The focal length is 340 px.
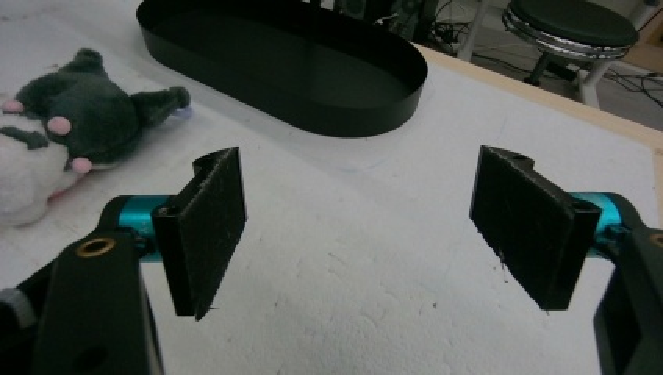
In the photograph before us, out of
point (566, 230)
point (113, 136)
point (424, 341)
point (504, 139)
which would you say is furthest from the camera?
point (504, 139)

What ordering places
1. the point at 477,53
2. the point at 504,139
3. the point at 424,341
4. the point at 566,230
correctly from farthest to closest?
the point at 477,53 → the point at 504,139 → the point at 424,341 → the point at 566,230

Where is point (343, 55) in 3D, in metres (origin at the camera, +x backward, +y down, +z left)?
(-0.362, -0.142, -0.014)

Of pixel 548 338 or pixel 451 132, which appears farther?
pixel 451 132

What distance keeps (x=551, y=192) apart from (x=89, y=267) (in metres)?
0.100

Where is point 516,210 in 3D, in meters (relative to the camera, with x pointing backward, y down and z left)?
(-0.091, 0.006, -0.050)

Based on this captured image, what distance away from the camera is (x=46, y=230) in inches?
7.70

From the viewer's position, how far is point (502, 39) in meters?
1.933

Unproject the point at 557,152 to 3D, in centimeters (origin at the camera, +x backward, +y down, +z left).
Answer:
(-28.8, -3.1, -19.4)

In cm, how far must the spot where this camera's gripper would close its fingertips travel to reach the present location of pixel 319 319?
8.9

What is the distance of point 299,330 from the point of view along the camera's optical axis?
0.172m

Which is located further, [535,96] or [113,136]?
[535,96]

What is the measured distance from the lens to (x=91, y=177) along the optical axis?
0.224m

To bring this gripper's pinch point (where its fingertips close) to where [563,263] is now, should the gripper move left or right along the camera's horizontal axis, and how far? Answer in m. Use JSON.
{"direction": "right", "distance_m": 0.044}

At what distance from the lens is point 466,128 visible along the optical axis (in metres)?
0.298

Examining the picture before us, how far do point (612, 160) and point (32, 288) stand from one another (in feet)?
1.233

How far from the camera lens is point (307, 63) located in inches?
13.65

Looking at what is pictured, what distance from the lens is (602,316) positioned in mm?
74

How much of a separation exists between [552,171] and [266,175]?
0.742ft

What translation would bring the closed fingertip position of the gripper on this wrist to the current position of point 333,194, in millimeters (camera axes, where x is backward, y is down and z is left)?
(-121, -4, 7)

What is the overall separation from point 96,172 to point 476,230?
257mm

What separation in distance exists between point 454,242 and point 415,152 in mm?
84

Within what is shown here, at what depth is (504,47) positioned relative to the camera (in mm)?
1863

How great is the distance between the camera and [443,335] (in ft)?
0.581

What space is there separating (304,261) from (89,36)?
33.6cm

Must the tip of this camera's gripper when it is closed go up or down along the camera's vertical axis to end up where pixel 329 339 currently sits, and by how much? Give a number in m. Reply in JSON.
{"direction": "down", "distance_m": 0.068}

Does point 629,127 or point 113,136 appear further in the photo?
point 629,127
